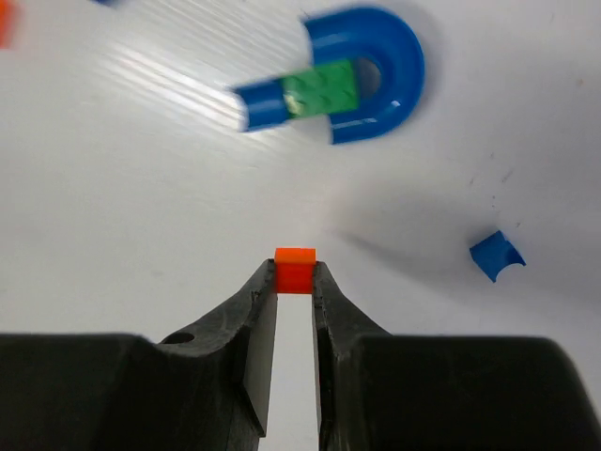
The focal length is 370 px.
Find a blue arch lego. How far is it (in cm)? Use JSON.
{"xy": [358, 32], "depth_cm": 12.7}
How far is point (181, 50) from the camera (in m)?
0.158
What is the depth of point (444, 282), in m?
0.179
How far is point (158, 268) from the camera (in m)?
0.216
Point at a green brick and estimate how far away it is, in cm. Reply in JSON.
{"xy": [322, 89], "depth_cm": 12.5}
